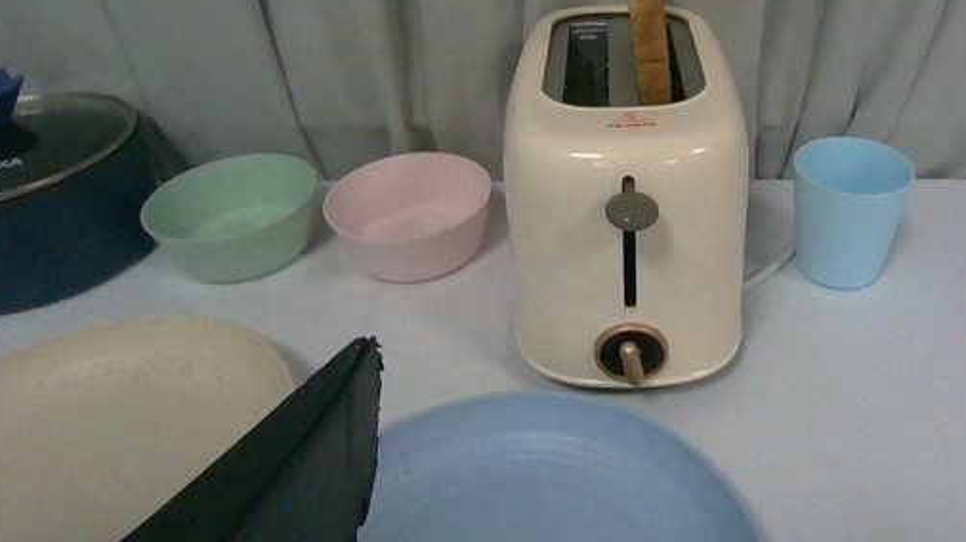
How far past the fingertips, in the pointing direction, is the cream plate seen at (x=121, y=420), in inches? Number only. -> 8.4
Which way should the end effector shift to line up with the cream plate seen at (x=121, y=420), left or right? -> left
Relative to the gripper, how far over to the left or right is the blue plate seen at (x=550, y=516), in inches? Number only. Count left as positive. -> 1.2
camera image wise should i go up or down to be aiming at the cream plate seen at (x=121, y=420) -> down
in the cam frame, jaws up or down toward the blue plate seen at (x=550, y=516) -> down
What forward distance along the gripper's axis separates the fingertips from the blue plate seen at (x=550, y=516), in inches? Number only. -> 6.0
